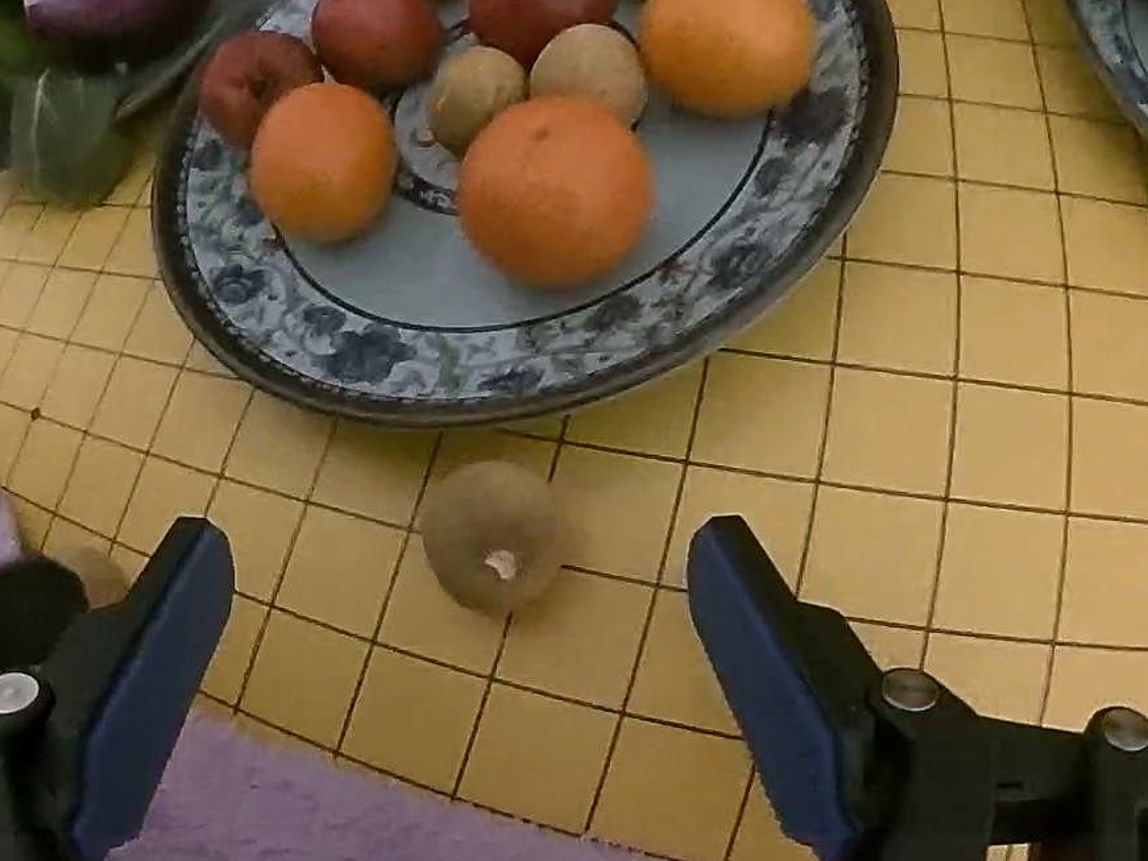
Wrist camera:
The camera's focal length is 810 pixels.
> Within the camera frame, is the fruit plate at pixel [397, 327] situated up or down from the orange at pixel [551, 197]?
Down.
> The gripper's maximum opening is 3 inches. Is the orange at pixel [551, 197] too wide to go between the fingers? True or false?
False.
